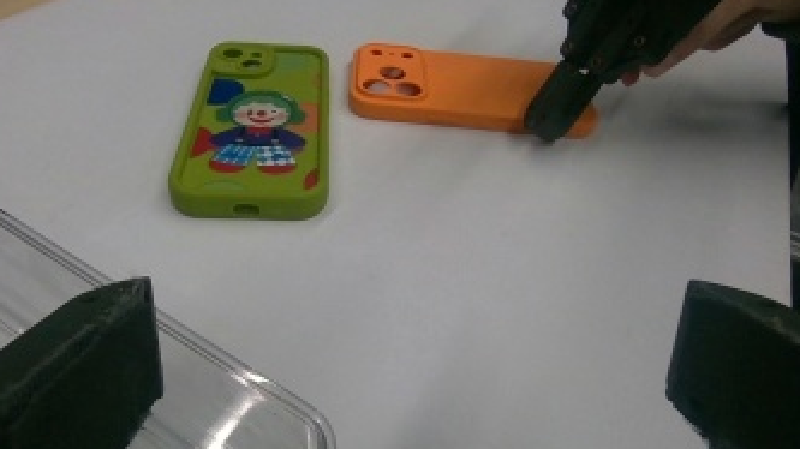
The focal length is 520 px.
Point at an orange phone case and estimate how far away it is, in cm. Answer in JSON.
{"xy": [443, 87], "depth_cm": 32.3}
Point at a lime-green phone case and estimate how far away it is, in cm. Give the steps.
Location: (248, 171)
Edges: (185, 129), (326, 133)
Size in pixels = √((326 − 185)² + (133 − 129)²) = 141 px
Real size ≈ 7.3 cm
Depth = focal length × real size ÷ size in pixels = 520 × 7.3 ÷ 141 = 26.9 cm
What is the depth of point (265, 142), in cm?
26.9
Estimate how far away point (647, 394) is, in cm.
20.4
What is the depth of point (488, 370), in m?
0.20
